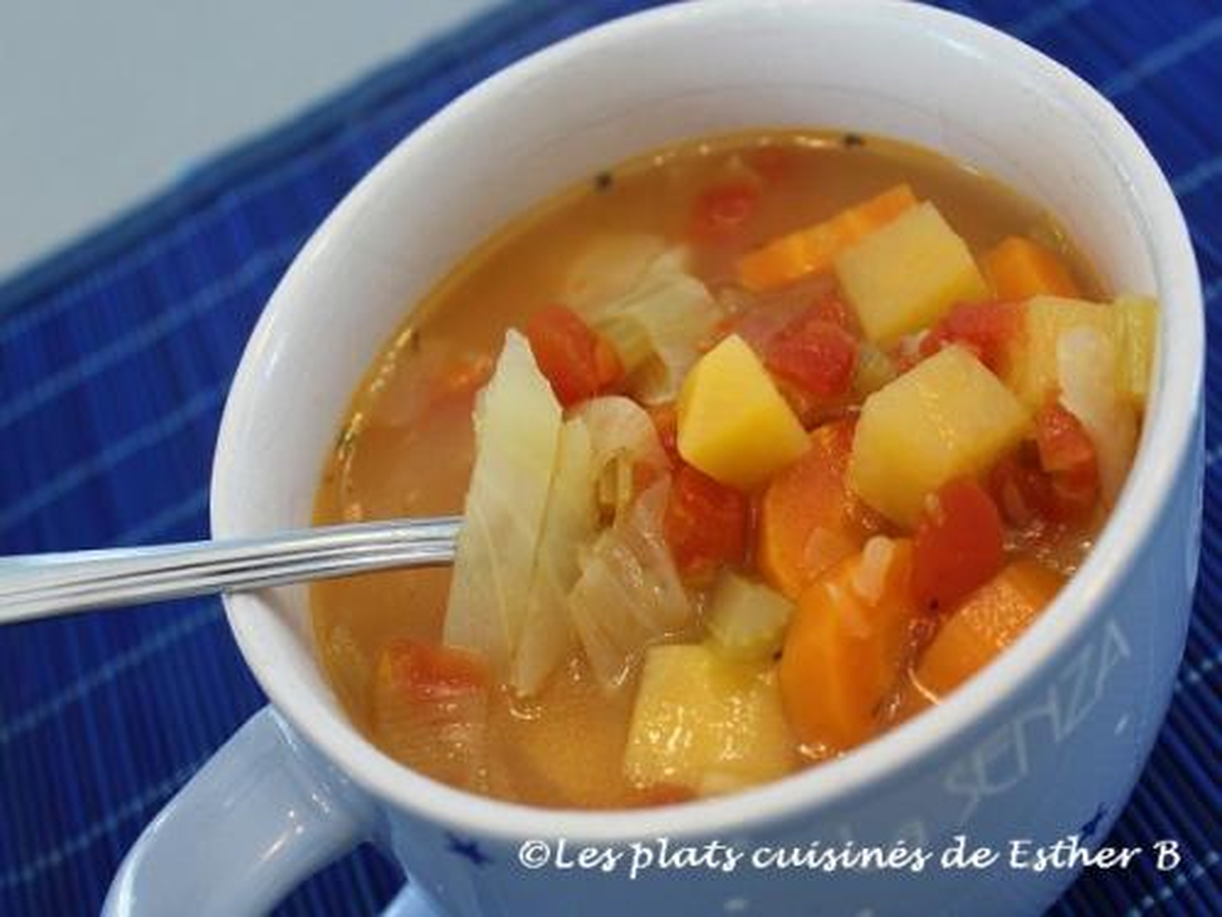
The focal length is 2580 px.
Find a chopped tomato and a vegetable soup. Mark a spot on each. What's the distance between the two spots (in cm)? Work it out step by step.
Chopped tomato: pixel (956, 544), depth ≈ 27.7 cm
Vegetable soup: pixel (722, 470), depth ≈ 29.1 cm
Gap across the image ≈ 2.6 cm
Depth gap = 29.1 - 27.7 = 1.4 cm
Distance = √(gap across the image² + depth gap²) = √(2.6² + 1.4²) = 3.0 cm
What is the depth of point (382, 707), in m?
0.30
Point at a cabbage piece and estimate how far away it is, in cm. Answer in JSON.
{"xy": [504, 507], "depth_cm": 29.3}
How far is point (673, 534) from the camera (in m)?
0.29
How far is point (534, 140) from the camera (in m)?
0.34
